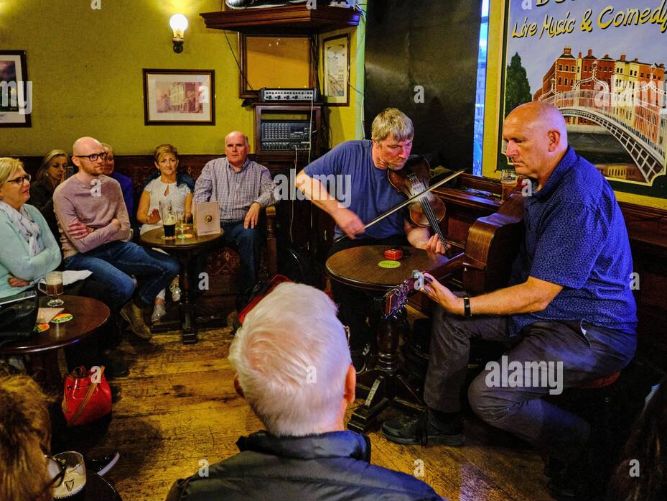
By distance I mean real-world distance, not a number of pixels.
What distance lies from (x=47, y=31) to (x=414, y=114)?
4.07 m

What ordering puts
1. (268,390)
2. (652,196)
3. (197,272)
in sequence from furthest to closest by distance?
(197,272) > (652,196) > (268,390)

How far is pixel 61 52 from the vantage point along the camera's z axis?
572 centimetres

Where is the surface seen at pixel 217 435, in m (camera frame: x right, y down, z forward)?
(-0.62, 0.98, 2.96)

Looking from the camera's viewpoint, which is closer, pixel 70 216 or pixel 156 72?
pixel 70 216

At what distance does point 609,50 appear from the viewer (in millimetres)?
2964

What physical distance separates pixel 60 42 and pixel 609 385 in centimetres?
598

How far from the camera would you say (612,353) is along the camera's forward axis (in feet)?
7.75

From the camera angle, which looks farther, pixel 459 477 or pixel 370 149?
pixel 370 149

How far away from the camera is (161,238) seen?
4163 millimetres

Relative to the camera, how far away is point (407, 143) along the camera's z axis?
3.41m

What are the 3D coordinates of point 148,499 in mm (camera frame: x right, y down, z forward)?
(-824, 1106, 2464)

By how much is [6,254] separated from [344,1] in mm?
3529

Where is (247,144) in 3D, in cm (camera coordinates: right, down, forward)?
(-78, -96, 488)

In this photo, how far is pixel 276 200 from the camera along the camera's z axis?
497 centimetres

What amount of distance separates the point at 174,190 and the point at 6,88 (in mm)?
2475

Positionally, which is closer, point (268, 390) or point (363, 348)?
point (268, 390)

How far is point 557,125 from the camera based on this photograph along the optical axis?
242 cm

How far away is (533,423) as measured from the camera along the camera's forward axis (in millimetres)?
2403

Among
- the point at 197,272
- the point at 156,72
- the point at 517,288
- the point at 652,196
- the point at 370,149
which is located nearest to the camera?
the point at 517,288

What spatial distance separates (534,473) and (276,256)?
2799 mm

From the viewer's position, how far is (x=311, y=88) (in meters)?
5.79

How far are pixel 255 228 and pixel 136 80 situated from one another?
8.57 feet
